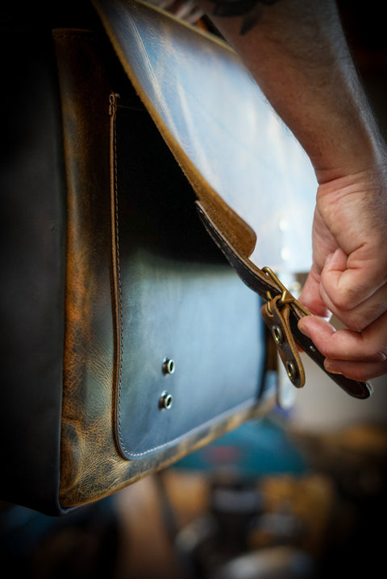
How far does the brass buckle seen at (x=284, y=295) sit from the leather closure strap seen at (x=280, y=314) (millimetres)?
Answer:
Around 13 mm.
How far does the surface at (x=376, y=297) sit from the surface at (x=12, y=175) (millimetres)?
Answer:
Around 236 mm.
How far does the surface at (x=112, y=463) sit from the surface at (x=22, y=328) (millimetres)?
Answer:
Around 109 mm.
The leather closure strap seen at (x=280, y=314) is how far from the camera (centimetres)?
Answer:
Around 41.8 cm.
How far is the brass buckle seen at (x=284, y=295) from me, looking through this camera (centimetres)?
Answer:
Around 41.7 cm.
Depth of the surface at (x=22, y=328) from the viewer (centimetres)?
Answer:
Around 41.1 cm.
